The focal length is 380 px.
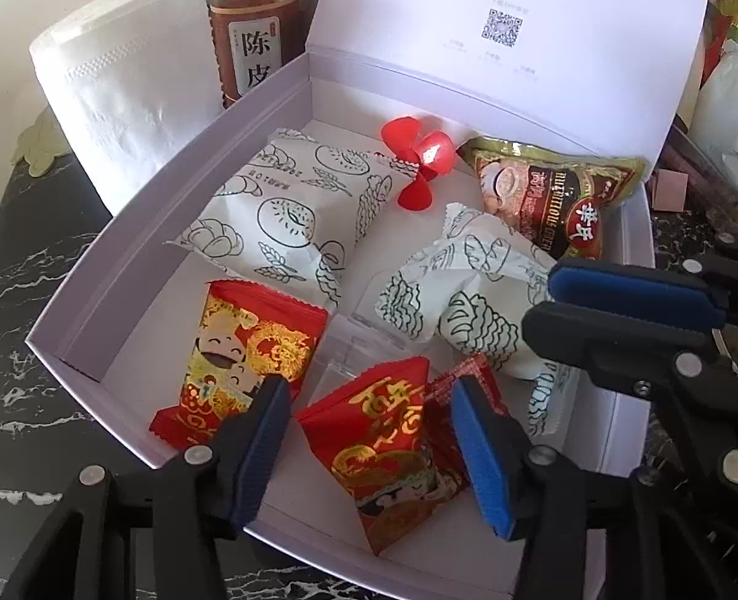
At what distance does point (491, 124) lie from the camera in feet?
0.628

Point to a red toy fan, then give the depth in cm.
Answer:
[418, 157], 19.4 cm

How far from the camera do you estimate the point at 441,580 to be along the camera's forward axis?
4.76 inches

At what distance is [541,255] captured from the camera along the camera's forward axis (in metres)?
0.156

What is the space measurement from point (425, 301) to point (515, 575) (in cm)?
13.1

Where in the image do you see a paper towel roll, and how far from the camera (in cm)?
(126, 90), 11.6 cm

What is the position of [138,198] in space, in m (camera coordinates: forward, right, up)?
(0.135, -0.099, 0.042)

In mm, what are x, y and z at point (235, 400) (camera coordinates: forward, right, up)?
(131, -50, -38)

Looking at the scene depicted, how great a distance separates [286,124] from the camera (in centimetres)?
21.4

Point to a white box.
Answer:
[95,280]

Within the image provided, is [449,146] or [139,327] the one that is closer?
[139,327]

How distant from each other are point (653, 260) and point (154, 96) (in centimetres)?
24.1

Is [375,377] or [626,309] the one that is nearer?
[626,309]

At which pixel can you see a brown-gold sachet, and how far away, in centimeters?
(556, 194), 16.7 centimeters

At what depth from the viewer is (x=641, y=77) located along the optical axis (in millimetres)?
140

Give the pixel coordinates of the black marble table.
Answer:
[15,317]

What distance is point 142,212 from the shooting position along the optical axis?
141 mm

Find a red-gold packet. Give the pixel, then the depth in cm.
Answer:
(384, 440), 11.2 cm

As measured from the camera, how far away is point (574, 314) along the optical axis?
3.44 inches

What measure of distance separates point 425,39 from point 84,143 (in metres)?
0.189

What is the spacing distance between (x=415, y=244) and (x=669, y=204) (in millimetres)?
243

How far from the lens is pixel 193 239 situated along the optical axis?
156 millimetres

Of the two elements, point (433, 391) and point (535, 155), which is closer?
point (433, 391)
